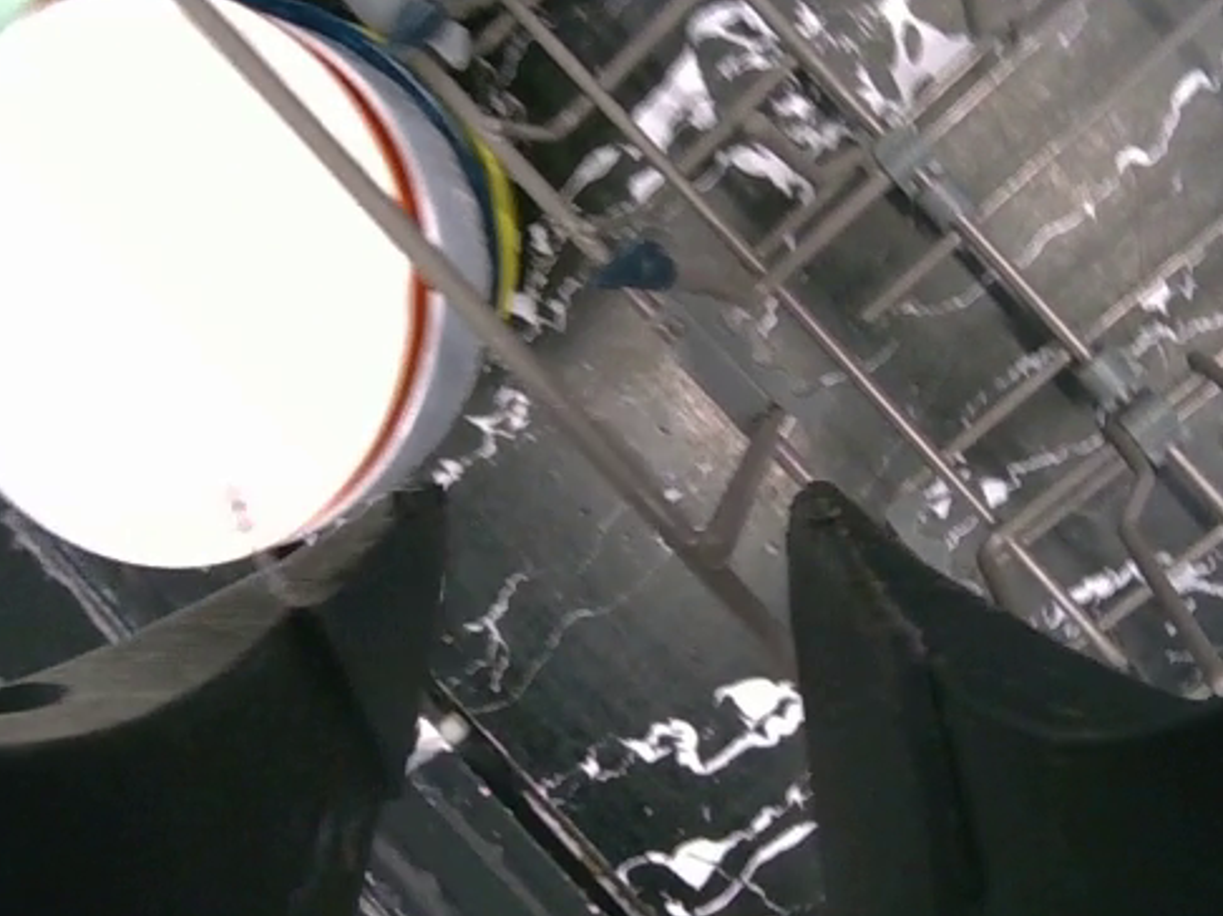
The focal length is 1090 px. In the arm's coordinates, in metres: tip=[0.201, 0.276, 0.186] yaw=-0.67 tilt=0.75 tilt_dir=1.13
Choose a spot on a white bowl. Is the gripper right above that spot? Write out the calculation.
White bowl: at (172, 308)
Going straight down, the gripper lands at: (756, 348)
Error right in the picture ≈ -0.105 m
Error up in the picture ≈ 0.021 m
Picture right, in the arm's axes = (cos(yaw), sin(yaw)) = (cos(-0.67), sin(-0.67)) = (0.784, -0.621)
Picture up, in the arm's axes = (-sin(yaw), cos(yaw)) = (0.621, 0.784)
Move = error right × picture right + error up × picture up = -0.105 × (0.784, -0.621) + 0.021 × (0.621, 0.784) = (-0.069, 0.082) m
Goal = tip + move = (0.201, 0.276) + (-0.069, 0.082) = (0.132, 0.358) m
Distance to move = √((-0.069)² + 0.082²) = 0.107 m
Lined up (within 0.02 m)? 0.107 ≥ 0.02, so no
